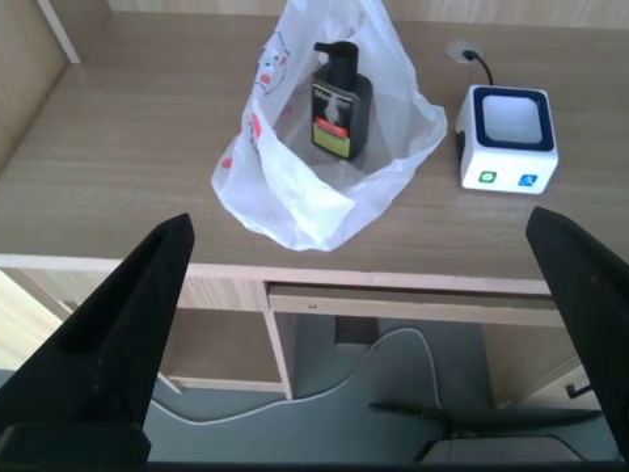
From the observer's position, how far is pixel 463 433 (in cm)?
97.8

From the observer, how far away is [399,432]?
3.219 ft

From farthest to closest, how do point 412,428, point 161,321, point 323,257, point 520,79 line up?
point 412,428 → point 520,79 → point 323,257 → point 161,321

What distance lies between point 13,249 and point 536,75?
0.692m

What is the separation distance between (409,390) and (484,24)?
2.560 feet

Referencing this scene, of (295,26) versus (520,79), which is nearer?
(295,26)

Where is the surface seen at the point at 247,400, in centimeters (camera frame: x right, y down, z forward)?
(-16.1, 38.9, 102.6)

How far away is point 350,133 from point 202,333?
69.3 cm

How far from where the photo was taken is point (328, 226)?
0.403 metres

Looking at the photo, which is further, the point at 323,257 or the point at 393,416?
the point at 393,416

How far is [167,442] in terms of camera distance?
976mm

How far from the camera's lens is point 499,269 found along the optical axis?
440 millimetres

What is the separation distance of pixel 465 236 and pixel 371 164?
0.441 ft

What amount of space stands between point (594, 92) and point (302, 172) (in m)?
0.478

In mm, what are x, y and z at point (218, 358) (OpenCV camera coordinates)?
(-217, 276, 977)

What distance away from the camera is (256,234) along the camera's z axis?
0.460 metres

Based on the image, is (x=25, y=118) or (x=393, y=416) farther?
(x=393, y=416)

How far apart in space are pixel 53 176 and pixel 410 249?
1.351 feet

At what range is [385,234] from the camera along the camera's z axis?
0.463 m

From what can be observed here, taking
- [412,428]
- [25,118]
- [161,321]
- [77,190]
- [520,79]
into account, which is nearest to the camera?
[161,321]

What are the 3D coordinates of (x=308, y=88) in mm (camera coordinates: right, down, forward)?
(-9, -197, 593)

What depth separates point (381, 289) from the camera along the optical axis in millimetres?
517

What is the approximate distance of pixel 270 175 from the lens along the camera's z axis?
41.7 centimetres
